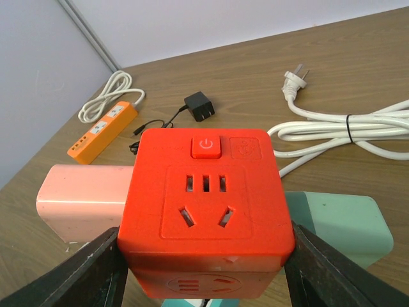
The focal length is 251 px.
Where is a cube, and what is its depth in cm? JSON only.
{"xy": [205, 212], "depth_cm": 8.5}
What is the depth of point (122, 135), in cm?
51.6
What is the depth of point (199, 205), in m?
0.087
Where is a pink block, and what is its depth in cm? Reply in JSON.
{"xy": [84, 198], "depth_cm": 10.6}
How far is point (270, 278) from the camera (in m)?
0.093
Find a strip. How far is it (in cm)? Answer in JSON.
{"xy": [103, 132], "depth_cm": 49.9}
